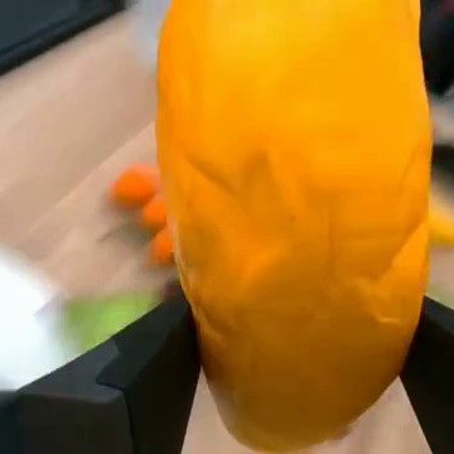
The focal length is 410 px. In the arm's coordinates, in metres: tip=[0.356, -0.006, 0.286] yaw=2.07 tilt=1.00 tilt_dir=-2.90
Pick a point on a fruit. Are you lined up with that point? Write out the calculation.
Fruit: pixel (295, 125)
Spot straight below the gripper: (298, 301)
Gap right in the image ≈ -0.024 m
Gap up in the image ≈ 0.005 m
Image right, in the arm's axes = (cos(yaw), sin(yaw)) = (cos(2.07), sin(2.07)) = (-0.479, 0.878)
Image up, in the arm's axes = (-sin(yaw), cos(yaw)) = (-0.878, -0.479)
Move = gap right * image right + gap up * image up = -0.024 * (-0.479, 0.878) + 0.005 * (-0.878, -0.479) = (0.007, -0.023) m
Goal = tip + move = (0.356, -0.006) + (0.007, -0.023) = (0.363, -0.029) m
Length of the move = sqrt(0.007^2 + (-0.023)^2) = 0.024 m
Lined up (within 0.02 m)? 0.024 >= 0.02, so no
